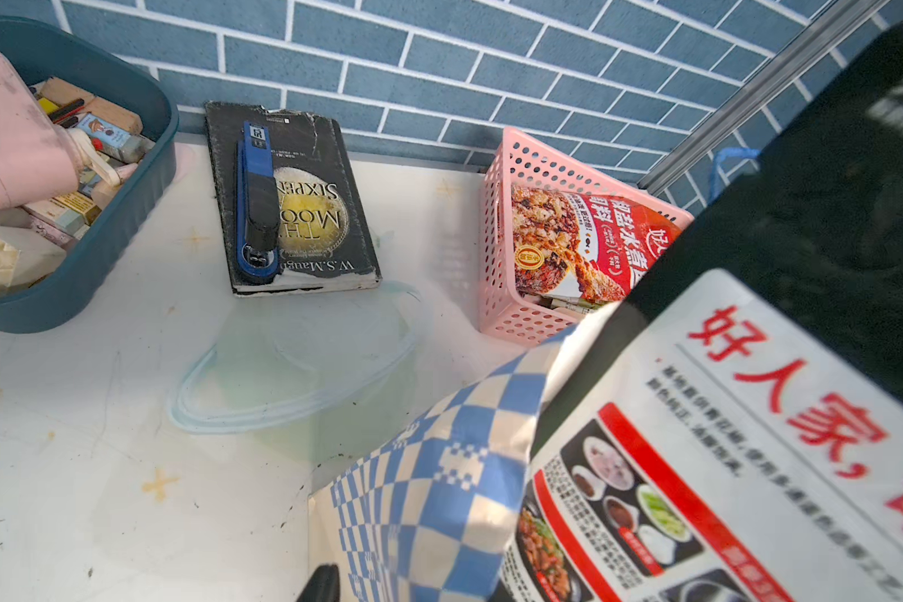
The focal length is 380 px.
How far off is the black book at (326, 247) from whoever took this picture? Approx. 39 cm.
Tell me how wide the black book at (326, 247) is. Approx. 15 cm.
